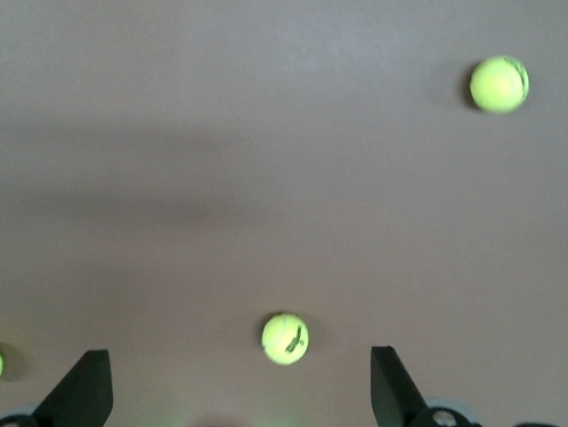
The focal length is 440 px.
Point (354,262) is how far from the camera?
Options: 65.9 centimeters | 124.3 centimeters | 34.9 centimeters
65.9 centimeters
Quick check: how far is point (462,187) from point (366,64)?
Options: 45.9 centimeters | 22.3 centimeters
22.3 centimeters
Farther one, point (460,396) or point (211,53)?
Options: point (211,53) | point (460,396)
point (460,396)
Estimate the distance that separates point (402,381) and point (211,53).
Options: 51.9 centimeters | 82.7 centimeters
51.9 centimeters
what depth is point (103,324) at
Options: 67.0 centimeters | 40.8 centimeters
67.0 centimeters
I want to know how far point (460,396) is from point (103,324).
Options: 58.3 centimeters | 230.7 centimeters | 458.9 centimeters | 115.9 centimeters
58.3 centimeters
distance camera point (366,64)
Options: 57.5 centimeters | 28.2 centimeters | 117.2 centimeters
57.5 centimeters
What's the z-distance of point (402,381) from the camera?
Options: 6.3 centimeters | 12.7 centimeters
12.7 centimeters
